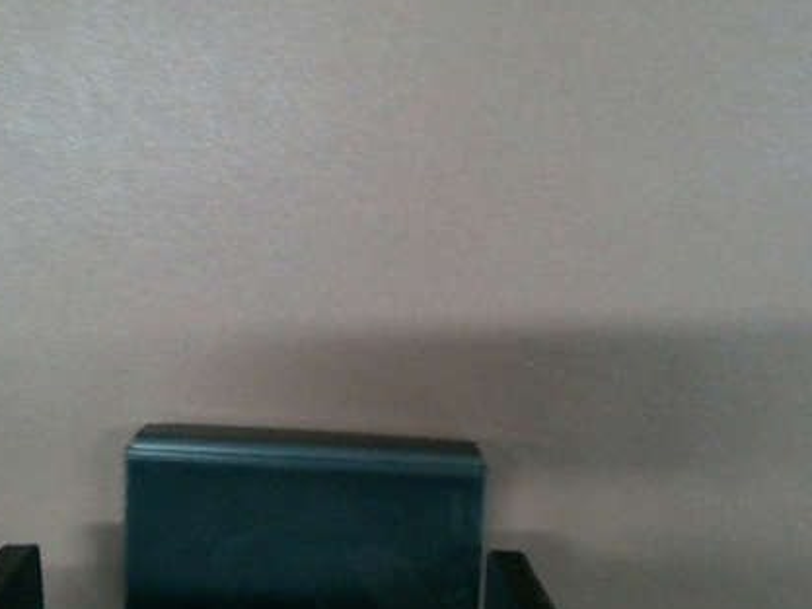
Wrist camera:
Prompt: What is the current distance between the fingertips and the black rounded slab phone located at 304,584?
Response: My estimate: 1.2 cm.

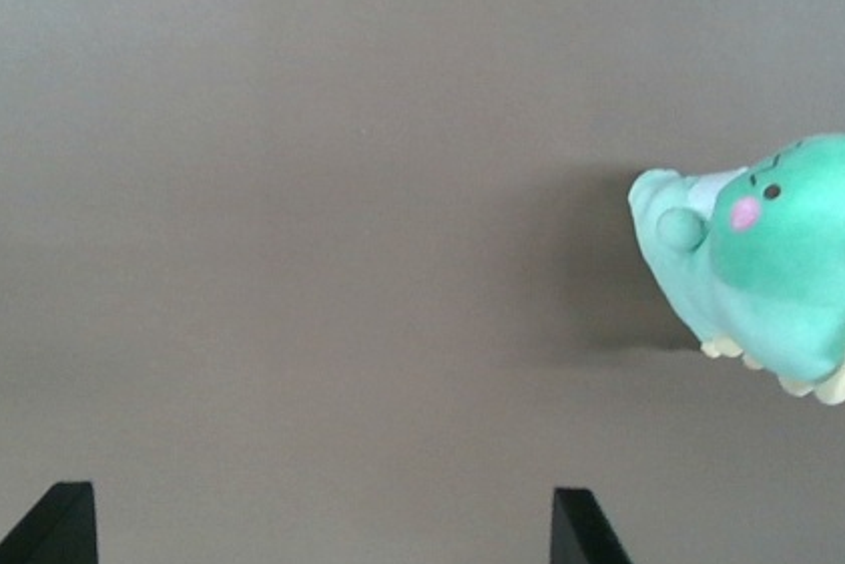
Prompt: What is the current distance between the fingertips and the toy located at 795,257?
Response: My estimate: 29.0 cm.

